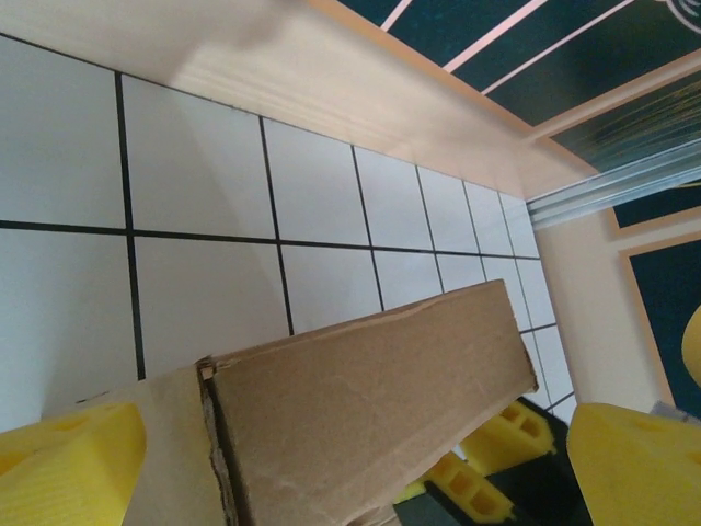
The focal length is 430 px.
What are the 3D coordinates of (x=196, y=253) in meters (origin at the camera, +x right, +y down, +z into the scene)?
(-0.091, -0.007, 0.259)

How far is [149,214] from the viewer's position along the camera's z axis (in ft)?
0.800

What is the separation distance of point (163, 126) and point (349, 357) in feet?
0.708

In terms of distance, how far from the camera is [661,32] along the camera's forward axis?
310 millimetres

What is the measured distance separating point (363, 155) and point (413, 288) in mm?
133

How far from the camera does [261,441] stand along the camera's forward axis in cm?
9.2

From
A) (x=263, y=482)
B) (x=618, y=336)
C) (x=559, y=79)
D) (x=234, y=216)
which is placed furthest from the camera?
(x=618, y=336)

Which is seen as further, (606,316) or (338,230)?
(606,316)

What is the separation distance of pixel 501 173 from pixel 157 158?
0.423m

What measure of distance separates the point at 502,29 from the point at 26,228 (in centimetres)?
29.4

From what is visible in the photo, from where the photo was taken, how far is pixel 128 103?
25.1 cm

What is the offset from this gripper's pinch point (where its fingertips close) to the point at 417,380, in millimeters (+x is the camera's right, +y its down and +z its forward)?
(20, 1, 38)

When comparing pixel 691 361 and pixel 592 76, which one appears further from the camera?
pixel 691 361

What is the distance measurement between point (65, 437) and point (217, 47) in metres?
0.234

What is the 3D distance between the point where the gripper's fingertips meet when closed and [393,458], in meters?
0.030

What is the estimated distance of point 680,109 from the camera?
1.462 ft

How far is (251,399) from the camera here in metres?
0.093

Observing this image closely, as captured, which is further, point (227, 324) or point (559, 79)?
point (559, 79)

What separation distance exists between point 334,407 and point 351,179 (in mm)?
295

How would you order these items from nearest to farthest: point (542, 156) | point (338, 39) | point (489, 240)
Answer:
1. point (338, 39)
2. point (542, 156)
3. point (489, 240)

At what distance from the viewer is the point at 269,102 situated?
1.013ft

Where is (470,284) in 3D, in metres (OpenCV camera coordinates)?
(0.137, 0.021, 0.486)

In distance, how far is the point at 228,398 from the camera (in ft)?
0.296

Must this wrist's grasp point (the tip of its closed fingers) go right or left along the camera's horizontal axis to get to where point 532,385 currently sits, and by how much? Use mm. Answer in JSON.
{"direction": "right", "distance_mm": 77}

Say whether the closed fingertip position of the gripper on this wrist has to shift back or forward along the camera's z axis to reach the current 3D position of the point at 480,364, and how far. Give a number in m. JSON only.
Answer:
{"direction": "forward", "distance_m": 0.065}

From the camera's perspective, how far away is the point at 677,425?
7.8cm

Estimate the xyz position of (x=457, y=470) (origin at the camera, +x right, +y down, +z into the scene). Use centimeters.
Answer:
(4.9, 9.2, 19.3)
